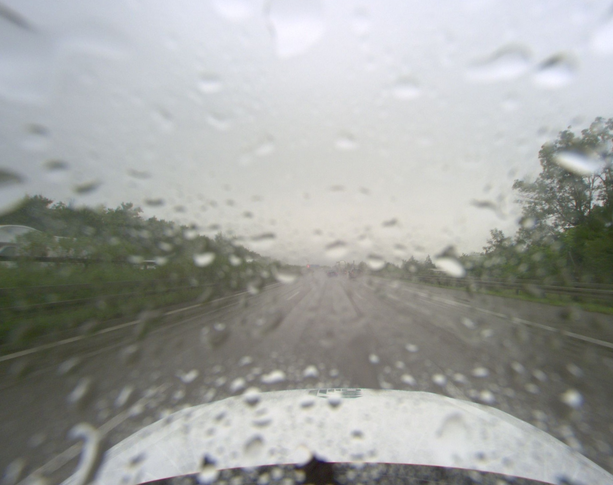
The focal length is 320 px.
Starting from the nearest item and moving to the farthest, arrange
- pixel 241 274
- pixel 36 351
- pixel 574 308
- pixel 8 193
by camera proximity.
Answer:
1. pixel 36 351
2. pixel 574 308
3. pixel 241 274
4. pixel 8 193

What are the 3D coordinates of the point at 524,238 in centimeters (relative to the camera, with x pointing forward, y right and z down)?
(3898, 2770, -39)

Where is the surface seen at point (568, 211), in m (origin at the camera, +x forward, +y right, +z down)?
(34.31, 29.42, -3.34)

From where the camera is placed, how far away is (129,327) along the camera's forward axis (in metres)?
9.55

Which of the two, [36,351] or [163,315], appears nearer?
[36,351]

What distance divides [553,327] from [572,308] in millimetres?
4517

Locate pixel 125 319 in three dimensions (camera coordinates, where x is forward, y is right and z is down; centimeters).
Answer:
(1067, -578, 250)

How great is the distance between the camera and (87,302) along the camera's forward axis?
9.69 m

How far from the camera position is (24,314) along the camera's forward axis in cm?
754

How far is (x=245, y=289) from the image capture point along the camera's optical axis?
2496 centimetres

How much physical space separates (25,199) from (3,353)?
33625mm

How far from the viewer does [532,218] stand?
37258 millimetres

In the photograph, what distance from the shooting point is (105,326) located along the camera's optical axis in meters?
9.84

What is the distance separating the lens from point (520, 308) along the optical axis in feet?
36.4

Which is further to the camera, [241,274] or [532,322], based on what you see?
[241,274]

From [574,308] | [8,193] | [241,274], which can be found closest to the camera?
[574,308]

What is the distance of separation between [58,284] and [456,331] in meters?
10.9

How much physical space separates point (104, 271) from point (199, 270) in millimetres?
6310

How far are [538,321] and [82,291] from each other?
13214 millimetres

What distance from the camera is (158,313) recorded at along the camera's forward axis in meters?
12.5

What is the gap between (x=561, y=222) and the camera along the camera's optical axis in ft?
125

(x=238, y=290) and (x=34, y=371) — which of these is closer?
(x=34, y=371)

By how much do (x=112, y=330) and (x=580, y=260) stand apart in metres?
21.1
